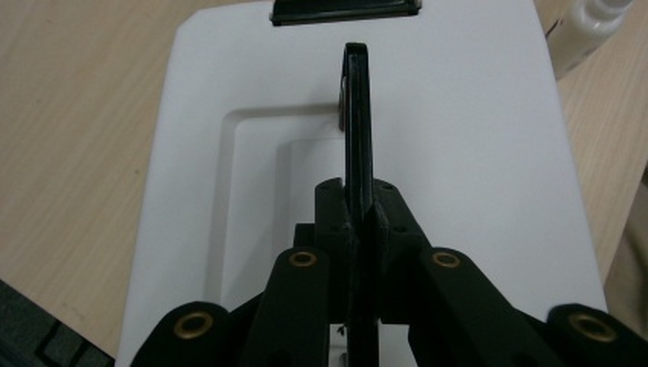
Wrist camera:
how far is it point (616, 158) to point (645, 150)
Measure in inches.
Roughly 0.8 inches.

Looking at this photo, what's the depth of point (616, 158) in inches?
Roughly 8.8 inches.

In this picture, how far from the camera is point (645, 150) in inches?
Roughly 8.8 inches.

